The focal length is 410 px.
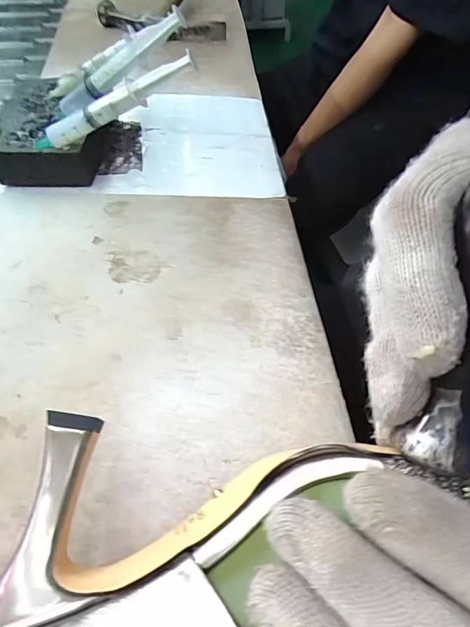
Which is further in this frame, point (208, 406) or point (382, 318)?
point (208, 406)

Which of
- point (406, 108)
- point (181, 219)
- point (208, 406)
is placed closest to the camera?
point (208, 406)

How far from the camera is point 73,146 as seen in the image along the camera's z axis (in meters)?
0.334

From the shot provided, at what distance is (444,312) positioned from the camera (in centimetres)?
12.2

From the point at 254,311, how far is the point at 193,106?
0.912 ft

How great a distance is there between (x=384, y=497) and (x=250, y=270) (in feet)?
0.659

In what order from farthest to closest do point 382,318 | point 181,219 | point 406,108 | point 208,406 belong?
1. point 406,108
2. point 181,219
3. point 208,406
4. point 382,318

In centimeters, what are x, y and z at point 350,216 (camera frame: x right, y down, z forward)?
(22.3, -18.7, 79.6)

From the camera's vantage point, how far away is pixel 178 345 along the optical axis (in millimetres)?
263

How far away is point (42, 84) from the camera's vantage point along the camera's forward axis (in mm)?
391

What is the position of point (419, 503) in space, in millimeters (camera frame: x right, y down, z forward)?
(55, 57, 123)

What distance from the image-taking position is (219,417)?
237 mm

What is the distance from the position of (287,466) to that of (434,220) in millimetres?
103

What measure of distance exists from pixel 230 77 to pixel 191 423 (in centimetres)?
41.9

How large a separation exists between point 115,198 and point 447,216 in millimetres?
282

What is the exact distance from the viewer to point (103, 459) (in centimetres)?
22.1

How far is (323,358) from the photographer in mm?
261

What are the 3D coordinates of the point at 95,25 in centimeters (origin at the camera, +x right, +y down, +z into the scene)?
(-18.6, -38.3, 55.0)

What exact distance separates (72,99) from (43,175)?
0.070m

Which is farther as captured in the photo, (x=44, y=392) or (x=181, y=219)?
(x=181, y=219)

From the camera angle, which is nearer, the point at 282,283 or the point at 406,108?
the point at 282,283

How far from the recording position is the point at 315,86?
87.9cm

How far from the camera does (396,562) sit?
0.121m
